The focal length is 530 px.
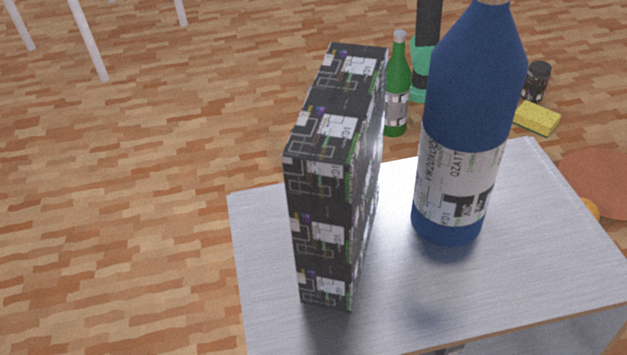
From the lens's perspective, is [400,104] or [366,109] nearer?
[366,109]

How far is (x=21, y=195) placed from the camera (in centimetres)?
136.5

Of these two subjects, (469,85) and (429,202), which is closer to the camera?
(469,85)

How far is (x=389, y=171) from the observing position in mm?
715

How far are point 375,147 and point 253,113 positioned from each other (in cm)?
104.0

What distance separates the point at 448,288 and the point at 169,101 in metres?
1.233

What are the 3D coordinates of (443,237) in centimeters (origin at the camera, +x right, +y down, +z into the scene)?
(15.1, 6.9, 61.2)

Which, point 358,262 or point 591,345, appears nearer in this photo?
point 358,262

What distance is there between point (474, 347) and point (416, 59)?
0.927m

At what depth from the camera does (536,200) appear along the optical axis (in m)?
0.667

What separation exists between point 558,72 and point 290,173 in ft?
4.745

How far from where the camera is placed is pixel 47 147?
1490 mm

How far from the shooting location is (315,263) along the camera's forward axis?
0.517 m

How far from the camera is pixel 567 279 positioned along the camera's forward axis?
586 millimetres

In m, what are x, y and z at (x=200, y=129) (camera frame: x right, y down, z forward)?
(-0.324, -0.139, 1.511)

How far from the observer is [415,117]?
1454 millimetres

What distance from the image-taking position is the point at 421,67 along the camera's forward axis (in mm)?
1457

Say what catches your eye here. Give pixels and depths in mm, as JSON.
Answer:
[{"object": "bottle", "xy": [397, 89], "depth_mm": 1326}, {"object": "box", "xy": [336, 173], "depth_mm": 415}, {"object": "cube", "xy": [415, 121], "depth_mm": 1443}, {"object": "sponge", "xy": [536, 119], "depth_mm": 1408}]
